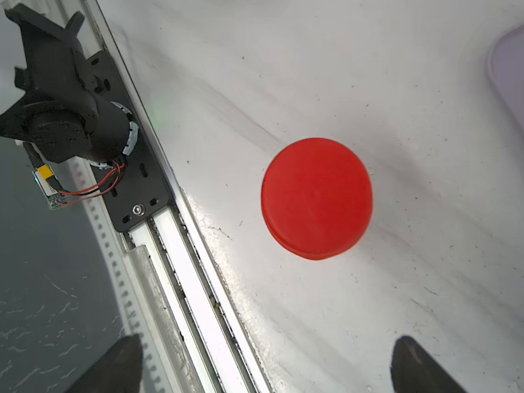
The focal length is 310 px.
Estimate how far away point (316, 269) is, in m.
0.298
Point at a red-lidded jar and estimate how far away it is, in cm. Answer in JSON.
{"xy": [316, 197], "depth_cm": 17.9}
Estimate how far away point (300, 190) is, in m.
0.181
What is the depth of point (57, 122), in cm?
22.5
